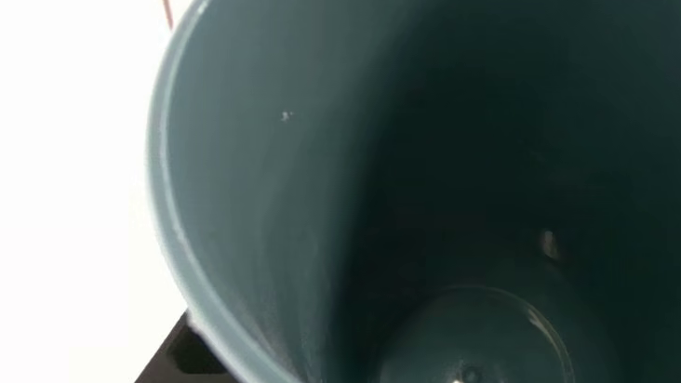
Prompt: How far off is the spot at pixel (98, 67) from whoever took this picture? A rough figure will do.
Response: Maybe 39 cm.

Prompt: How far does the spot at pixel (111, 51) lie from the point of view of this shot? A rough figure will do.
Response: Somewhere near 39 cm.

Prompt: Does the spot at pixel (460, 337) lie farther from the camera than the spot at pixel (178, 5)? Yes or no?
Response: no

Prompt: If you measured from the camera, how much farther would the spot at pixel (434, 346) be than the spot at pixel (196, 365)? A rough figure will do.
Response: Roughly 6 cm farther from the camera.

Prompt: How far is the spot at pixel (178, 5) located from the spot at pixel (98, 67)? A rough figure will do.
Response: ~6 cm

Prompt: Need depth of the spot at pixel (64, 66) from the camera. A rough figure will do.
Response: It's about 37 cm away.

